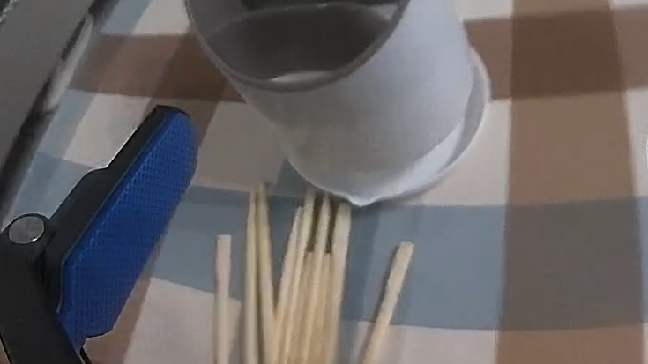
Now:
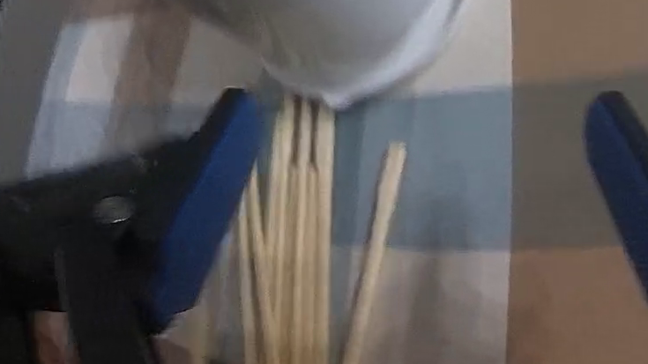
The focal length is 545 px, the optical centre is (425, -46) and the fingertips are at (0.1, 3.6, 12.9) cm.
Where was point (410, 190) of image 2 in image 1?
[414, 280]
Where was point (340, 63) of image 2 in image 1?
[366, 172]
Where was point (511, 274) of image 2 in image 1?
[498, 354]
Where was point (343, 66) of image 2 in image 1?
[367, 175]
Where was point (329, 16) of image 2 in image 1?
[371, 136]
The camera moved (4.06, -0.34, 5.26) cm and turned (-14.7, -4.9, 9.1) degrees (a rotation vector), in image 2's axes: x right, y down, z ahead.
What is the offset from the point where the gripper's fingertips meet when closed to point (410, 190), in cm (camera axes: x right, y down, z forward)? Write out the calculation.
Match in image 1: (414, 280)
Lens distortion: too large to triangulate
Estimated depth: about 19.8 cm
Right of the camera: about -0.6 cm
Down from the camera: about 9.2 cm
From the fingertips = (right, down, depth) - fingertips = (-0.6, 9.2, 19.8) - (0.1, 3.6, 12.9) = (-0.7, 5.6, 6.9) cm
Between the fingers? no
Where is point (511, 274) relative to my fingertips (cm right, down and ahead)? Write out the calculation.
Match in image 1: (498, 354)
Lens distortion: too large to triangulate
Estimated depth: about 16.5 cm
Right of the camera: about 3.0 cm
Down from the camera: about 11.2 cm
From the fingertips = (right, down, depth) - fingertips = (3.0, 11.2, 16.5) - (0.1, 3.6, 12.9) = (2.9, 7.6, 3.6) cm
Between the fingers? no
